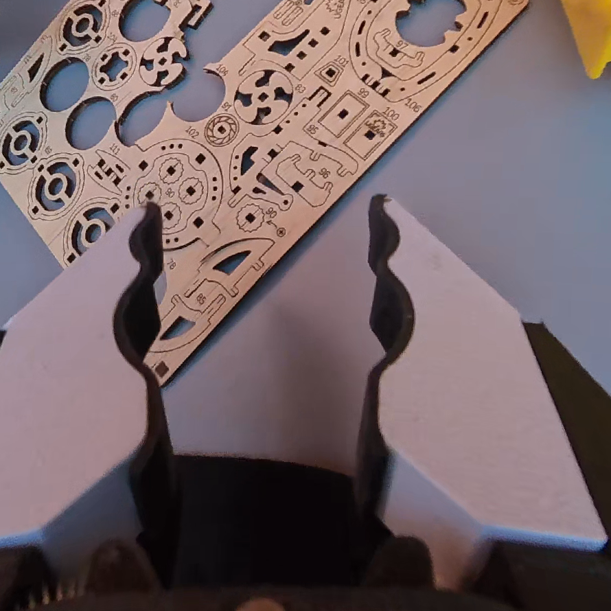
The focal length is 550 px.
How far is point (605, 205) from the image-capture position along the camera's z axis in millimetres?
161

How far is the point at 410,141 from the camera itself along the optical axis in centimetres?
18.1

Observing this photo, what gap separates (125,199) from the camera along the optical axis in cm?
19.9

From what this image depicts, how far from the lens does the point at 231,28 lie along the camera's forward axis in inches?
8.29

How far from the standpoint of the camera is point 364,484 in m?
0.084

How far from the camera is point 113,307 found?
0.095 m

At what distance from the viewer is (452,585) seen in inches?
2.89

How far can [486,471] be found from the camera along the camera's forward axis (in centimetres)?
7.3

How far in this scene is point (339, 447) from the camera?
0.555 ft
